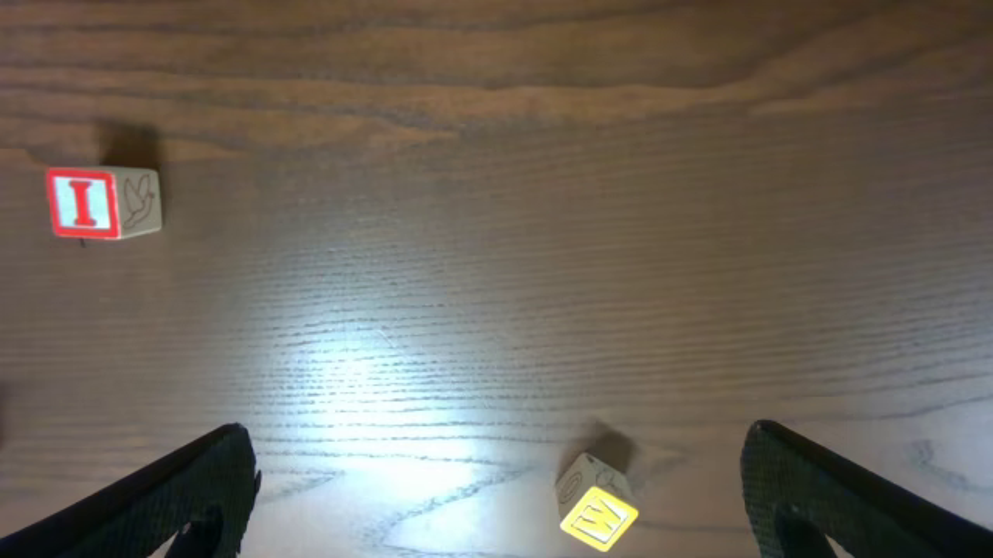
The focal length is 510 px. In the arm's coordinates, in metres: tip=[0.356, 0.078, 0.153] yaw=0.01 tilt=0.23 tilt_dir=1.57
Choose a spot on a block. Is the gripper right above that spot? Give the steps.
Block: pixel (104, 200)
Spot straight below the gripper: (492, 280)
Offset right in the picture ≈ -0.170 m
Offset up in the picture ≈ 0.041 m
Picture right, in the arm's axes = (cos(yaw), sin(yaw)) = (cos(0.01), sin(0.01)) = (1.000, 0.010)
Picture up, in the arm's axes = (-sin(yaw), cos(yaw)) = (-0.010, 1.000)
Move = offset right * picture right + offset up * picture up = -0.170 * (1.000, 0.010) + 0.041 * (-0.010, 1.000) = (-0.170, 0.039) m
New position = tip + move = (0.356, 0.078) + (-0.170, 0.039) = (0.186, 0.117) m
Distance to move = sqrt((-0.170)^2 + 0.039^2) = 0.174 m
Lined up (within 0.02 m)? 0.174 >= 0.02, so no
